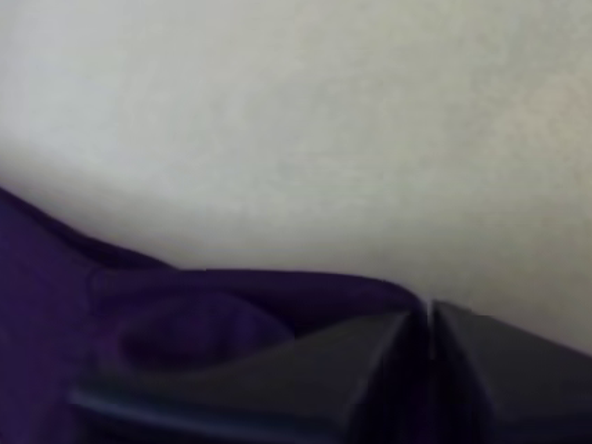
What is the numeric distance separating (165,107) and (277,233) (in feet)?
0.29

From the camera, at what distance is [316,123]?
19.0cm

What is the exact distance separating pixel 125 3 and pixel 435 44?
7.43 inches

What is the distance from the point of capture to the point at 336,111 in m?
0.19

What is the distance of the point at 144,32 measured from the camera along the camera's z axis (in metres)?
0.24

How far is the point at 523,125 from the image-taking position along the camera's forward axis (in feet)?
0.52

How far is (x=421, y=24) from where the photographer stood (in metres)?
0.18

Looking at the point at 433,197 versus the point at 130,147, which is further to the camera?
the point at 130,147

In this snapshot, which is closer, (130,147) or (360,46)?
(360,46)

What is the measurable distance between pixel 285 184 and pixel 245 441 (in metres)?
0.15

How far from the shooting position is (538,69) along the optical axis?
0.16 metres

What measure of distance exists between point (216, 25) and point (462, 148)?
0.14 meters

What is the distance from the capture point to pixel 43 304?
22.8 cm

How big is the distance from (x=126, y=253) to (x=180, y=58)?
0.318ft

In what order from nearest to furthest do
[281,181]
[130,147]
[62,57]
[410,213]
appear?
[410,213], [281,181], [130,147], [62,57]

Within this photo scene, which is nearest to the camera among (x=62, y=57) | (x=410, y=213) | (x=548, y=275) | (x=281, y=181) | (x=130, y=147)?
(x=548, y=275)

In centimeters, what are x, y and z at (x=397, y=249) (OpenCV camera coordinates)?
(3.7, 1.0, 17.0)

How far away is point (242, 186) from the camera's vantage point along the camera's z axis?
199mm

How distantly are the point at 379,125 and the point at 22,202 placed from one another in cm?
21.1

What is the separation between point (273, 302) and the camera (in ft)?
0.55

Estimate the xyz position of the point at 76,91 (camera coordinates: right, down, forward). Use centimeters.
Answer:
(-13.5, -7.2, 25.5)

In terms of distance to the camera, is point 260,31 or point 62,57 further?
point 62,57

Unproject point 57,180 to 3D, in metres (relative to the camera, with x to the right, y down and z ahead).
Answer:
(-0.141, -0.021, 0.251)
